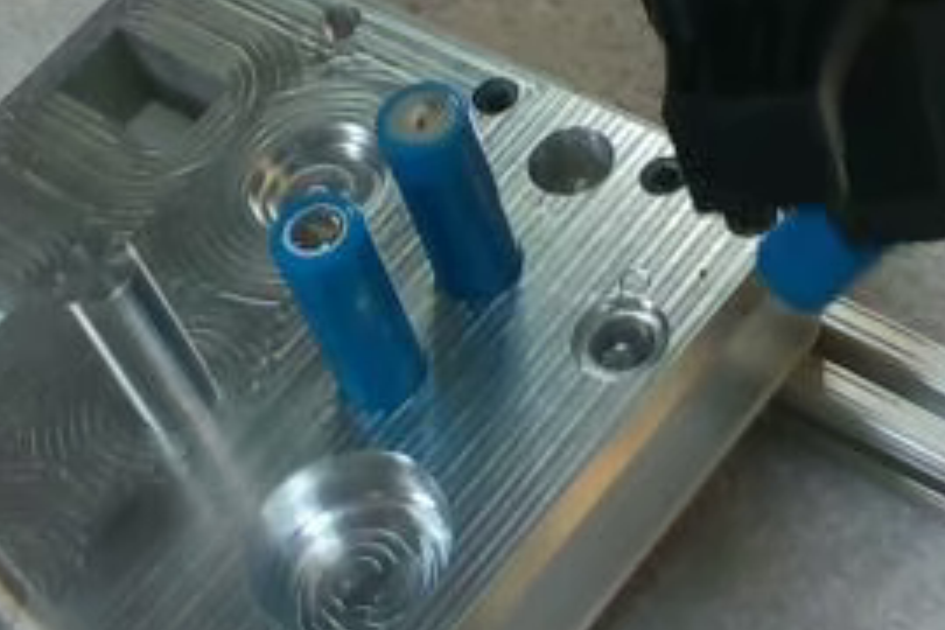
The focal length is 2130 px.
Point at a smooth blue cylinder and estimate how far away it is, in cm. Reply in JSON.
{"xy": [330, 264], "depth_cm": 38.3}
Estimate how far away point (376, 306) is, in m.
0.40
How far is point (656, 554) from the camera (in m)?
0.45
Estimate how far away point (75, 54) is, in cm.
49.9
